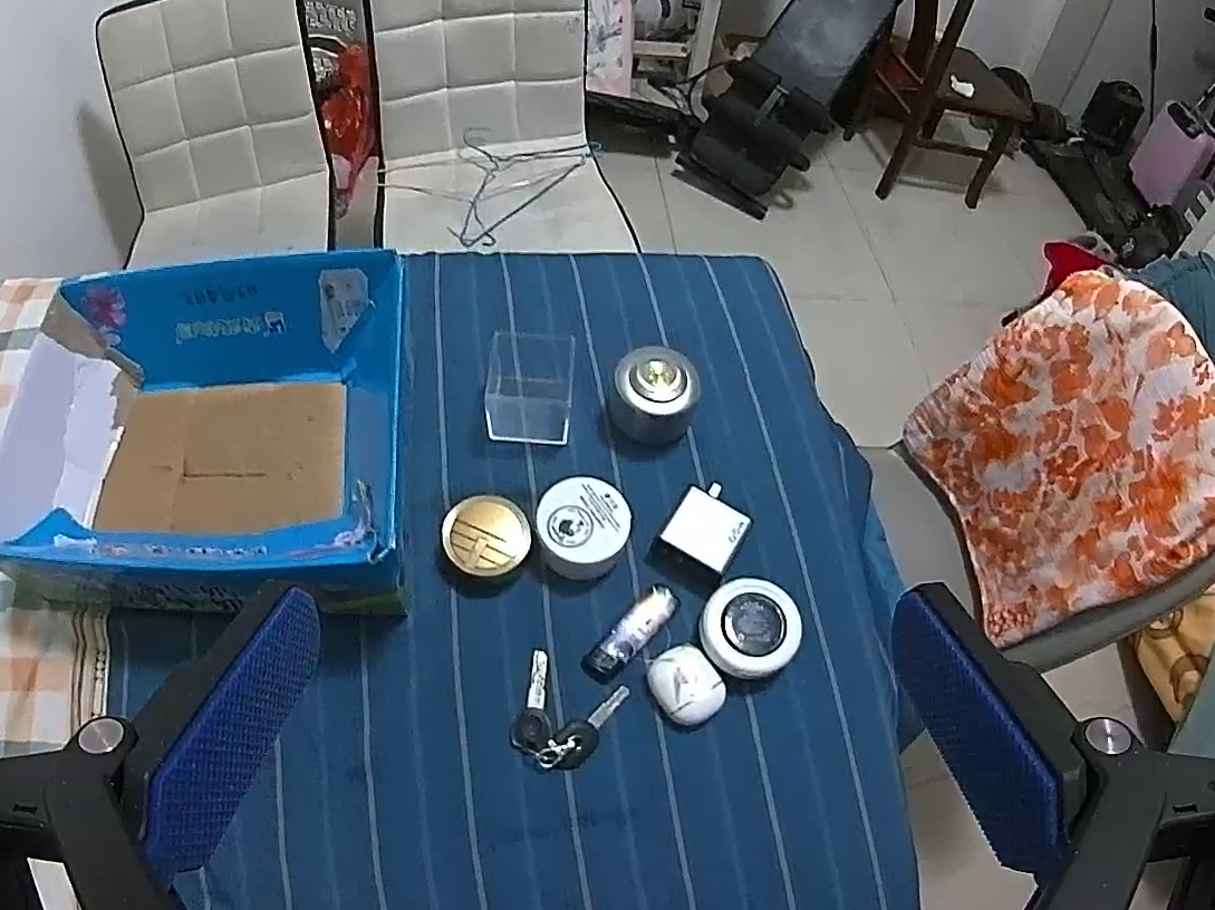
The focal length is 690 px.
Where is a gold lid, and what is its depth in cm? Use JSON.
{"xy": [483, 539], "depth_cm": 46.9}
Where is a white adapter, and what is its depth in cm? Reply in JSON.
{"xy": [703, 530], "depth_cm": 48.9}
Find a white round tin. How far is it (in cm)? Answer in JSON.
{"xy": [582, 528], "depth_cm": 47.3}
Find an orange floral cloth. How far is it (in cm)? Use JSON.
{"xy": [1078, 436], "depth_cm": 65.4}
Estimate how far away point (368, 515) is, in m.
0.420
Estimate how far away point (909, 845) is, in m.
0.380
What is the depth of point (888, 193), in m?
1.988
